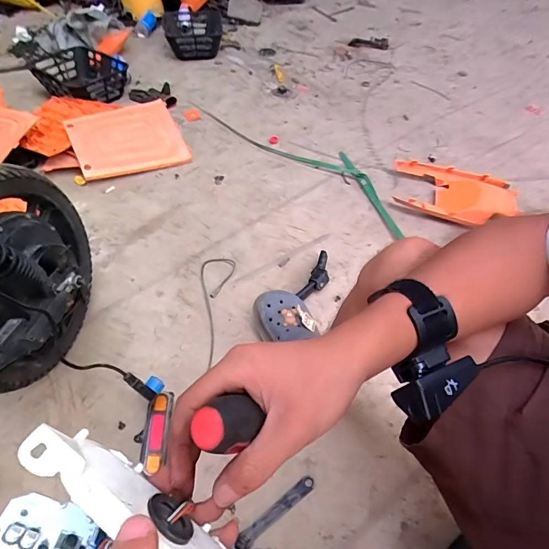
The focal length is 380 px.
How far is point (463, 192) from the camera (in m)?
1.203
